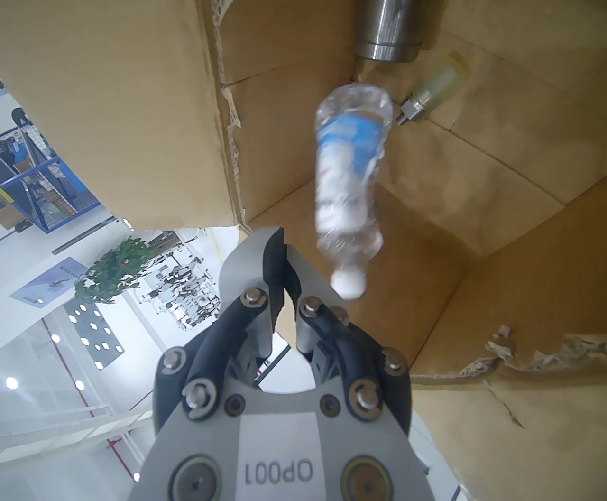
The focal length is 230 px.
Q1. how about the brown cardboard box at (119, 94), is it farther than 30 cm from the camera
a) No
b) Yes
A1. a

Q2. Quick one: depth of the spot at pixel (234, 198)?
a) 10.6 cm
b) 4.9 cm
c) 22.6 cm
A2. c

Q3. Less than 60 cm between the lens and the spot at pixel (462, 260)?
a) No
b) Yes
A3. b

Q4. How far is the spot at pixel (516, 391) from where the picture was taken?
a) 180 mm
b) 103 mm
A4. b

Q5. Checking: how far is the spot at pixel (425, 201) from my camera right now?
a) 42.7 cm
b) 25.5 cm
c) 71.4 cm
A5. b

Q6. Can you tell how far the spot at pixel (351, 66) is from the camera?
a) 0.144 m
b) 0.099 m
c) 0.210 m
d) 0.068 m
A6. c

